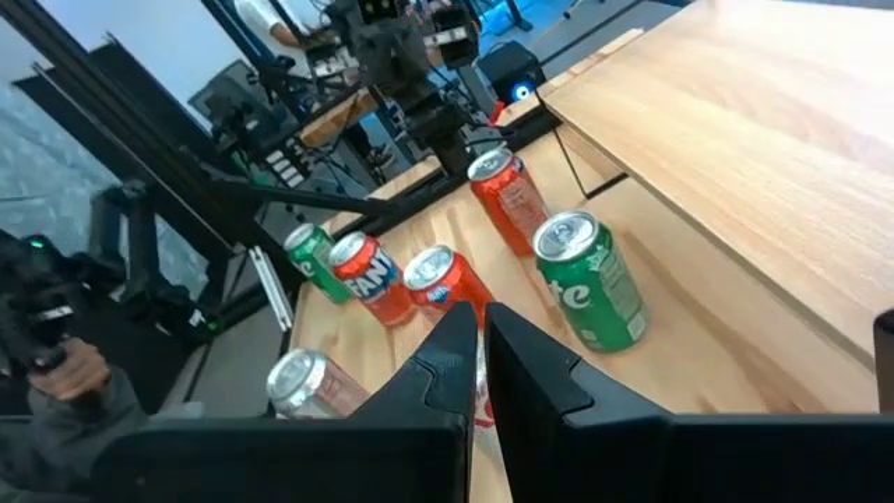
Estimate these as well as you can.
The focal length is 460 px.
### Were the two exactly the same model, which would appear bigger in this gripper's view, the green can at x=581, y=266 or the tall can at x=365, y=267?
The green can.

### Would the tall can at x=365, y=267 have to move rightward in the image to sit directly above or below the green can at x=581, y=266?
Yes.

### A crop window is centered on the tall can at x=365, y=267. To re-center it on the green can at x=581, y=266, which way should it slide, left or right?
Right.

